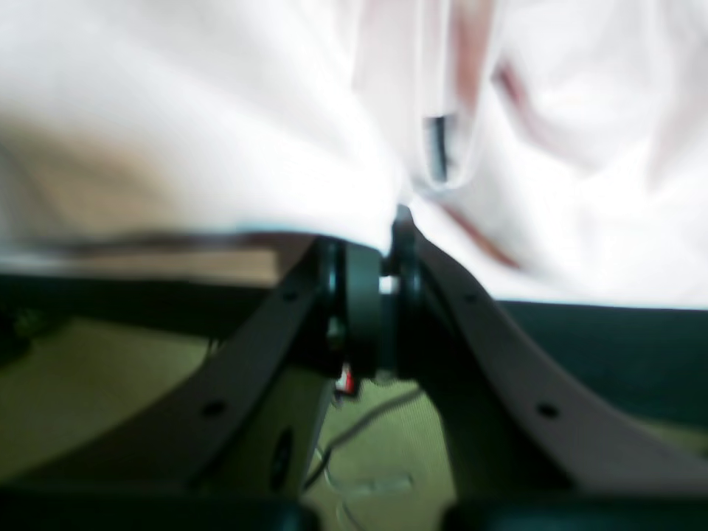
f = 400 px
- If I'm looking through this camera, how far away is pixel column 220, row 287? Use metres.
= 0.151
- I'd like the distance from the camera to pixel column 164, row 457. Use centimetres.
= 5.3
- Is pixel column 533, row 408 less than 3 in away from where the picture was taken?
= yes
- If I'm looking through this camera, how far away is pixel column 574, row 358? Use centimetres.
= 16.1
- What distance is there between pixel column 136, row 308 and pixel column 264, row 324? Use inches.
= 4.0
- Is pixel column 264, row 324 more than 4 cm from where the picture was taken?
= yes
